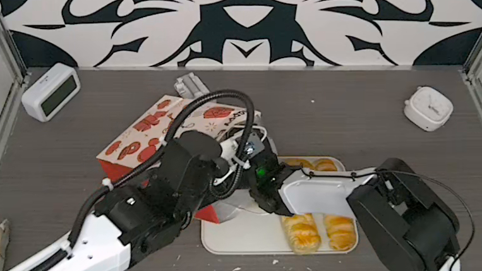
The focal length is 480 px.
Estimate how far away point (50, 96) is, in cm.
109.0
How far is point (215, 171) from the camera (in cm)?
59.8
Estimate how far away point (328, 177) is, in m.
0.69
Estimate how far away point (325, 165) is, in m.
1.01
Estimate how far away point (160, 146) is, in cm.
58.2
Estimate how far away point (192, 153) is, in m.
0.56
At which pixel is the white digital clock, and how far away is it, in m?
(52, 90), 1.089 m
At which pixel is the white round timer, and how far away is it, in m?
(428, 108), 1.110 m
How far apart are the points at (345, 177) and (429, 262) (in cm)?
14.9
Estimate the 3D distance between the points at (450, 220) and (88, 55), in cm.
95.5
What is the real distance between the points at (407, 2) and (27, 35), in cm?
93.9
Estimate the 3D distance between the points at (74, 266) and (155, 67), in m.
0.83
